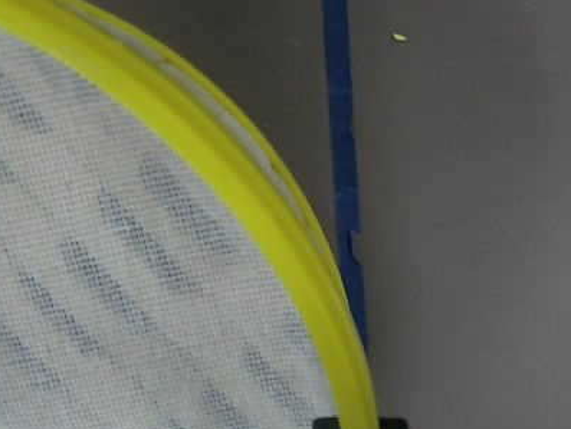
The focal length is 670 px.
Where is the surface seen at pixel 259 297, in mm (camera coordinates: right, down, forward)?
(-6, 19, 153)

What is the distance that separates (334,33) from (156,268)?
146 mm

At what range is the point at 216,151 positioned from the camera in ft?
0.337

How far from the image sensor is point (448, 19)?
0.870 ft

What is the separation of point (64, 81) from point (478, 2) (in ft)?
0.595

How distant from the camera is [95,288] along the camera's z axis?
0.520 ft

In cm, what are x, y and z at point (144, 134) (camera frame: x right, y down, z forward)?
(-3.1, -1.7, 14.7)

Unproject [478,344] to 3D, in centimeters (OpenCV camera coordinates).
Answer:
(8.2, 5.6, 28.2)

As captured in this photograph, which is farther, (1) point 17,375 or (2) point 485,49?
(2) point 485,49

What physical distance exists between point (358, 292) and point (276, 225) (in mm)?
177

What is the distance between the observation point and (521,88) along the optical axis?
269 mm

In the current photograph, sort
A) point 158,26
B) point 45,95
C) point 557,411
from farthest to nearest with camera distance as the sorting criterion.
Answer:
point 557,411 > point 158,26 > point 45,95

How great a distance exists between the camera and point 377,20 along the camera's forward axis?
0.265 metres

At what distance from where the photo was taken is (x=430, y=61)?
0.267 m

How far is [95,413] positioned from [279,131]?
0.458ft

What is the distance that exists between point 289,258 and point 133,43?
41mm

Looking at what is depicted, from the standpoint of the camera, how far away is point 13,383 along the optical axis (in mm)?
165

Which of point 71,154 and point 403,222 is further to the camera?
point 403,222

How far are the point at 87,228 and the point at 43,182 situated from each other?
0.014 metres

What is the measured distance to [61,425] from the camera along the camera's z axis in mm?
166

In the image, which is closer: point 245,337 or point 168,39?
point 245,337

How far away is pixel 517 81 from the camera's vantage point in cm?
26.9

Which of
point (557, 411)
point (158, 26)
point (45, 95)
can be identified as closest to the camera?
point (45, 95)
